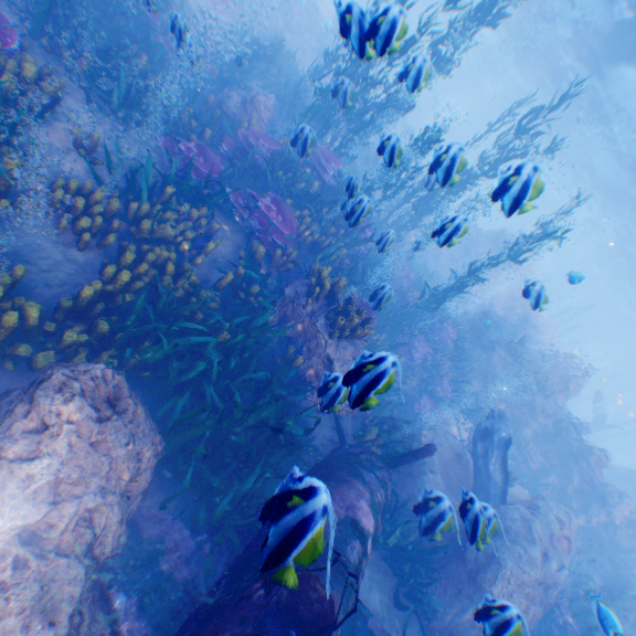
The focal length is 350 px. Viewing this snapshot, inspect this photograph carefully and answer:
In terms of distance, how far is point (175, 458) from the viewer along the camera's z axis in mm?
4606

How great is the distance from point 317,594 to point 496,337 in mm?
21635

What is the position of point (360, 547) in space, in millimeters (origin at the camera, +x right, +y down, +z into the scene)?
(535, 2893, 4342)

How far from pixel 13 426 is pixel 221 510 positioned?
251cm

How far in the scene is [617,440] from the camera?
49.0 m

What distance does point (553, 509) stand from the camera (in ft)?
32.0

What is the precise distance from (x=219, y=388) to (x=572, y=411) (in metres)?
59.6

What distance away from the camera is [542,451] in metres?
14.8

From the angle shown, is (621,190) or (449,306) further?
(621,190)

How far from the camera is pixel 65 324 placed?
4503 millimetres

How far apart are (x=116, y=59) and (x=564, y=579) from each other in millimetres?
20117

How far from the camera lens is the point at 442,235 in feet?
15.5

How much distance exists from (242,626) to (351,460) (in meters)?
3.36

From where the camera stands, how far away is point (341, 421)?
7.98 m

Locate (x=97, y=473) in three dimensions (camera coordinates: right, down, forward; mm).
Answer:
(-1769, 1252, 2811)

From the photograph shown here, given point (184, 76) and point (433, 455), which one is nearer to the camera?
point (433, 455)

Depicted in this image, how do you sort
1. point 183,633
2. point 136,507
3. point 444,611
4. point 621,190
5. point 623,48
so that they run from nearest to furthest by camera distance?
point 183,633 < point 136,507 < point 444,611 < point 623,48 < point 621,190

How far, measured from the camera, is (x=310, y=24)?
2392 centimetres

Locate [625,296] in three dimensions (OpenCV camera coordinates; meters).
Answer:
(39.96, -2.70, 45.66)

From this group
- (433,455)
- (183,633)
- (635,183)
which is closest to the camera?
(183,633)

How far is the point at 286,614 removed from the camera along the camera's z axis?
3.72 meters

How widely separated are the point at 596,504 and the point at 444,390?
7473 millimetres

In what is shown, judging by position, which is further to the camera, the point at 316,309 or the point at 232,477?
the point at 316,309
